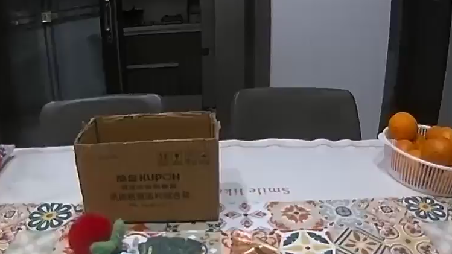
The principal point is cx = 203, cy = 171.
Operator: Write the position of the red pompom relative to the camera as x, y, z, in centimetres, using the axes x right, y up, z forward.
Robot: [-17.4, -6.6, 51.2]
